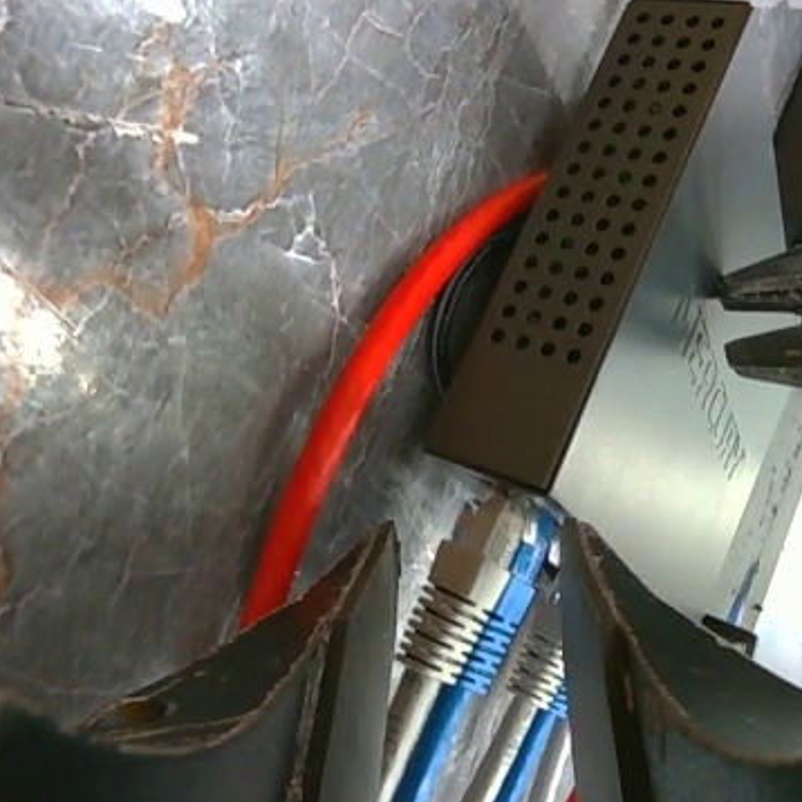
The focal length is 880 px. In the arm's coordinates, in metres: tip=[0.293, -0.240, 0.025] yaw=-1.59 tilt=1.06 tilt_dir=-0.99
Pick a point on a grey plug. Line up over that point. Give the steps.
Grey plug: pixel (469, 572)
Where the gripper would land: (377, 509)
Offset right in the picture: about 0.002 m
Offset up in the picture: about -0.008 m
Picture right, in the arm's axes = (cos(yaw), sin(yaw)) = (cos(-1.59), sin(-1.59)) = (-0.019, -1.000)
Picture up, in the arm's axes = (-sin(yaw), cos(yaw)) = (1.000, -0.019)
Move = offset right * picture right + offset up * picture up = 0.002 * (-0.019, -1.000) + (-0.008) * (1.000, -0.019) = (-0.008, -0.002) m
New position = tip + move = (0.293, -0.240) + (-0.008, -0.002) = (0.285, -0.242) m
Distance to move = sqrt((-0.008)^2 + (-0.002)^2) = 0.008 m
Lined up before moving (within 0.02 m)? 0.008 < 0.02, so yes
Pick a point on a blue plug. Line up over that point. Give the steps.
Blue plug: pixel (491, 628)
Where the gripper would land: (377, 509)
Offset right in the picture: about 0.004 m
Offset up in the picture: about -0.020 m
Picture right, in the arm's axes = (cos(yaw), sin(yaw)) = (cos(-1.59), sin(-1.59)) = (-0.019, -1.000)
Picture up, in the arm's axes = (-sin(yaw), cos(yaw)) = (1.000, -0.019)
Move = offset right * picture right + offset up * picture up = 0.004 * (-0.019, -1.000) + (-0.020) * (1.000, -0.019) = (-0.020, -0.004) m
New position = tip + move = (0.293, -0.240) + (-0.020, -0.004) = (0.273, -0.244) m
Distance to move = sqrt((-0.020)^2 + (-0.004)^2) = 0.02040 m
Lined up before moving (within 0.02 m)? 0.02040 >= 0.02, so no
